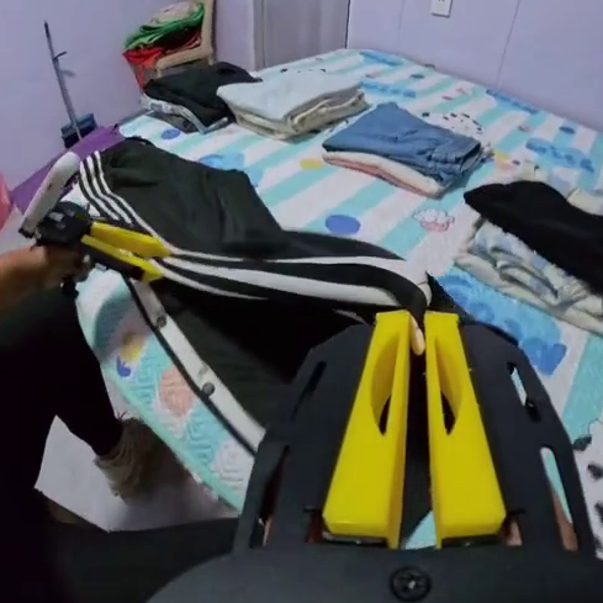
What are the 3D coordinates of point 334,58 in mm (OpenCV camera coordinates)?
(83, -1244, 1578)

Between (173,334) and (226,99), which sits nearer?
(173,334)

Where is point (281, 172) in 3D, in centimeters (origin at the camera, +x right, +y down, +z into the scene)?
(-6.2, -32.2, 86.7)

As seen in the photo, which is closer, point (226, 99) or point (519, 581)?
point (519, 581)

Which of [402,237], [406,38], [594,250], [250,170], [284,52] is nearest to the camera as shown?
[594,250]

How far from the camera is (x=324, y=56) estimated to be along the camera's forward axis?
5.295ft

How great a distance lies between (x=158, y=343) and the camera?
56.7 centimetres

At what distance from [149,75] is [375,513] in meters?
3.231

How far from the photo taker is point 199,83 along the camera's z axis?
3.583 feet

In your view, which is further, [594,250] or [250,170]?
[250,170]

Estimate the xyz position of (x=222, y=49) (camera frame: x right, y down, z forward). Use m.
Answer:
(-0.798, -2.019, 2.521)

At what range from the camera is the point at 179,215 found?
0.750 metres

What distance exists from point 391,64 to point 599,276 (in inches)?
61.71

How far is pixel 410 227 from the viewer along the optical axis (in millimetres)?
681

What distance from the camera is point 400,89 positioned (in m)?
1.263

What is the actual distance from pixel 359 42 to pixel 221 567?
2277 mm

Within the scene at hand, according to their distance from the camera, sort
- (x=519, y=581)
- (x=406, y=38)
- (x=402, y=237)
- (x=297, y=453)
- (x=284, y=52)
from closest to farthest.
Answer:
(x=519, y=581) < (x=297, y=453) < (x=402, y=237) < (x=406, y=38) < (x=284, y=52)

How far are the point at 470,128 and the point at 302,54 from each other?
1.618m

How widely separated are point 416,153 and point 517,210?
1.027 ft

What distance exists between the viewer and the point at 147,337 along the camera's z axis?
58.2 cm

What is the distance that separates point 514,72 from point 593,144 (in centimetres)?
53.9

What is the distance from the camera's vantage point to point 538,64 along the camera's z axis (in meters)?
1.081

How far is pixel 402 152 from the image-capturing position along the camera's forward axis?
769mm
